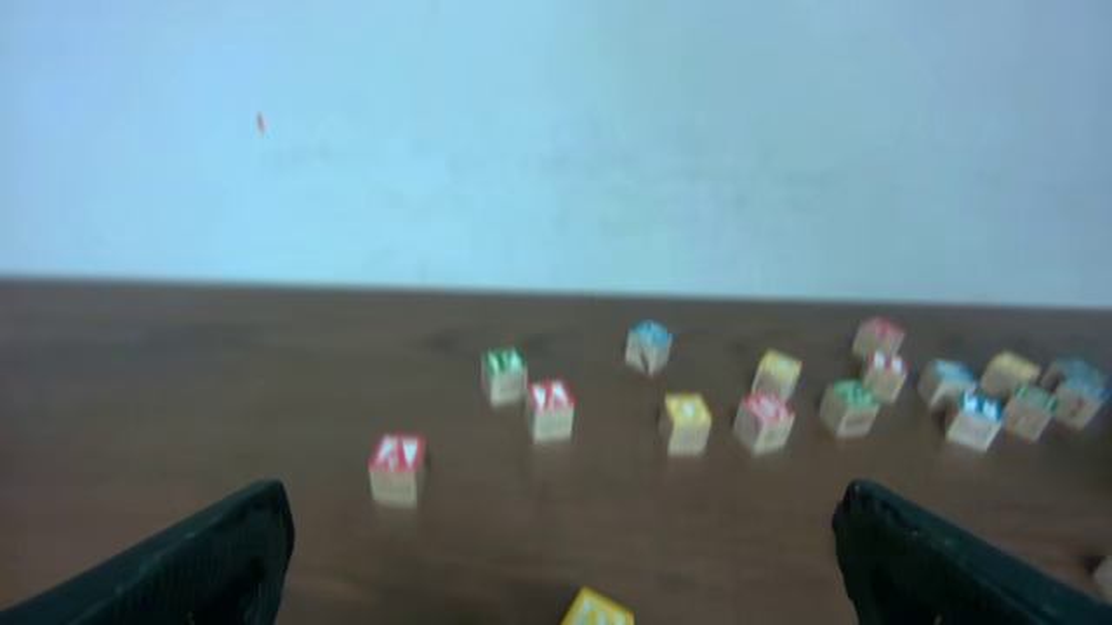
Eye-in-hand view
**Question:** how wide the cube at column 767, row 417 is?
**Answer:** about 48 millimetres

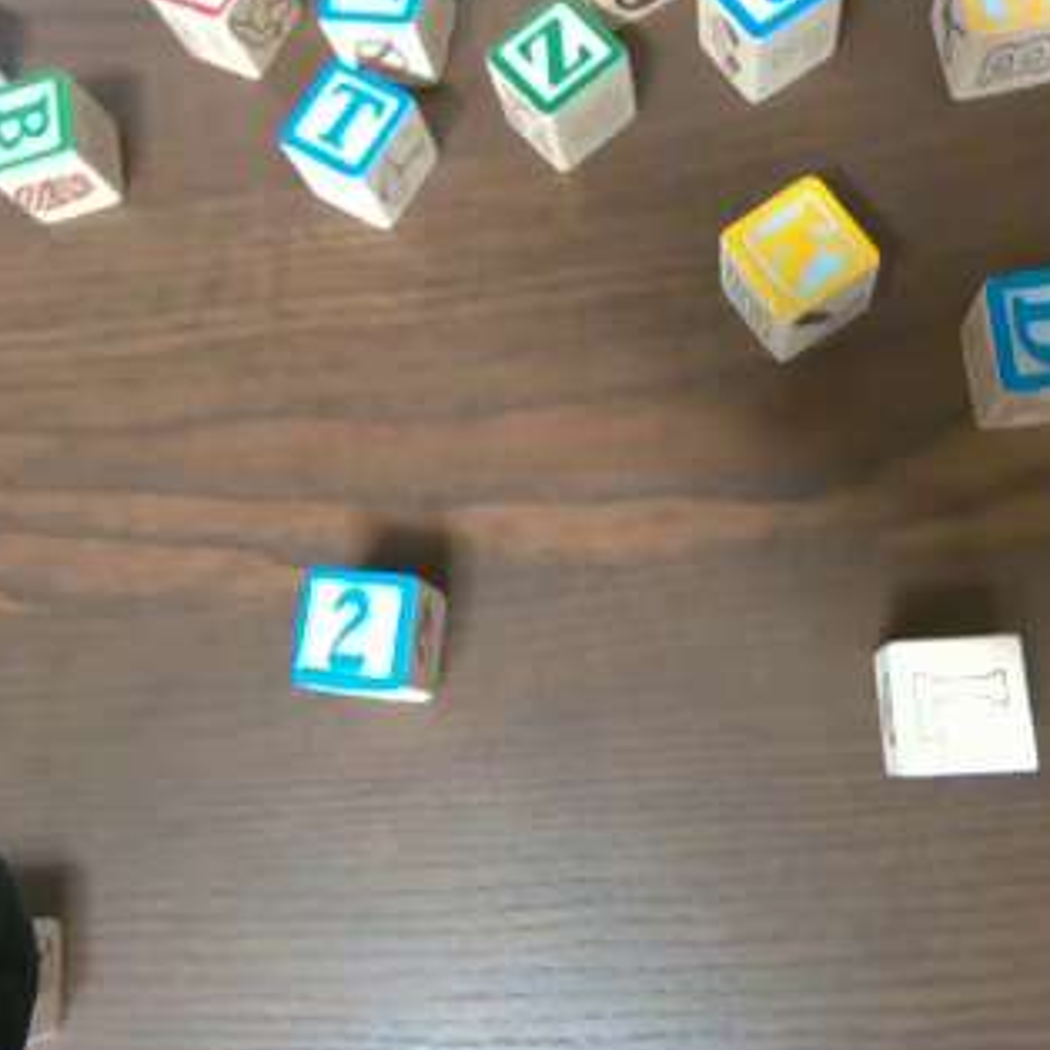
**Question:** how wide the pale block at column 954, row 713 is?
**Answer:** about 32 millimetres

